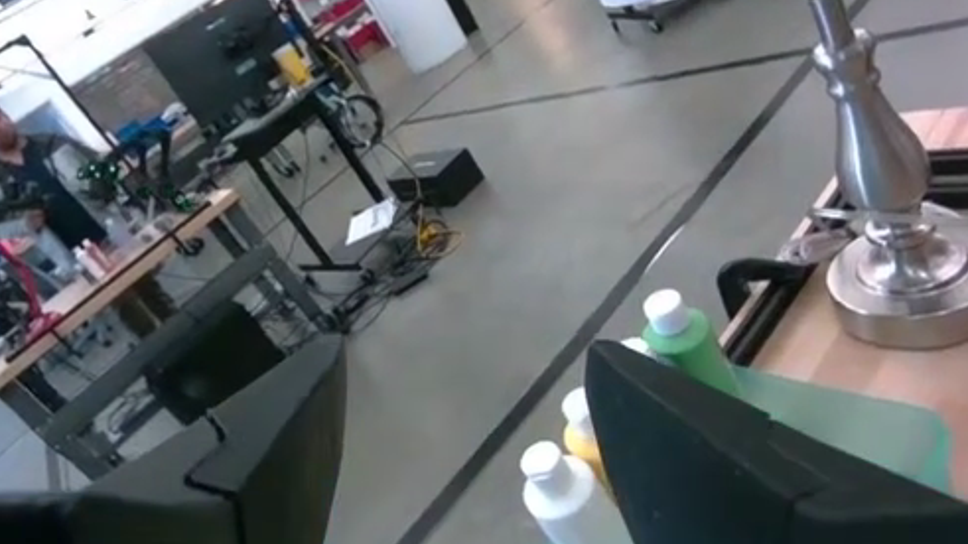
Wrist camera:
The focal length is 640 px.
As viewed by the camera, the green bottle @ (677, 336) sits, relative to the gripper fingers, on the right.
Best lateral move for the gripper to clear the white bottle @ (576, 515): left.
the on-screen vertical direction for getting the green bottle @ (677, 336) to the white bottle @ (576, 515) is down
